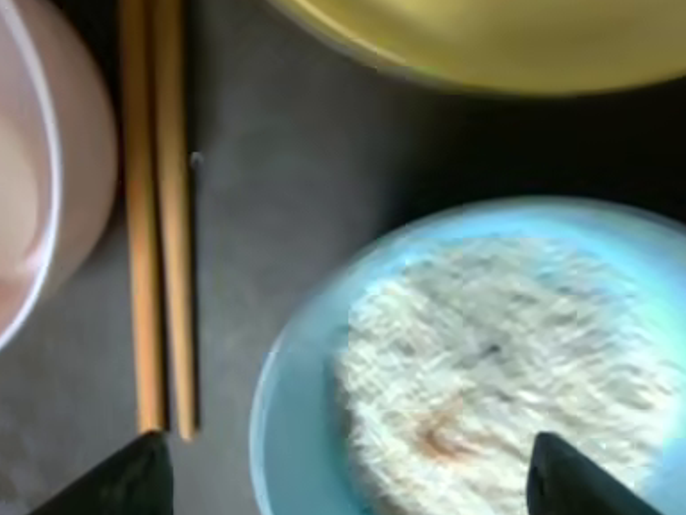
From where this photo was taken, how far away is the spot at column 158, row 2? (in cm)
The distance from the camera to the spot at column 158, row 2 is 15.6 centimetres.
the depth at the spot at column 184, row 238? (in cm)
From the viewpoint of this photo, the spot at column 184, row 238 is 17.3 centimetres away.
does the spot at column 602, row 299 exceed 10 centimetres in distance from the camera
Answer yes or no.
yes
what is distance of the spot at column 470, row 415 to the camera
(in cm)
The spot at column 470, row 415 lies at roughly 17.3 centimetres from the camera.
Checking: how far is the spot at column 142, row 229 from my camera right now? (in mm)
The spot at column 142, row 229 lies at roughly 173 millimetres from the camera.
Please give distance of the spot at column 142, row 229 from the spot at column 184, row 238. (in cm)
The direct distance between the spot at column 142, row 229 and the spot at column 184, row 238 works out to 1.3 centimetres.
